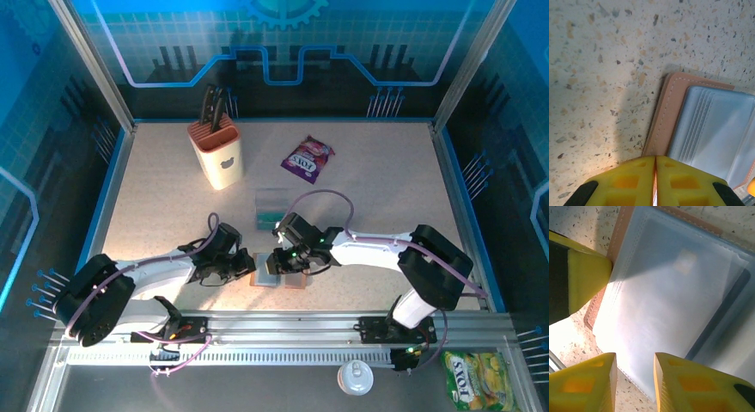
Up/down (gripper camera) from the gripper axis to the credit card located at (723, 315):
Up
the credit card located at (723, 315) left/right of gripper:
Right
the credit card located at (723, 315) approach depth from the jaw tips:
1 cm
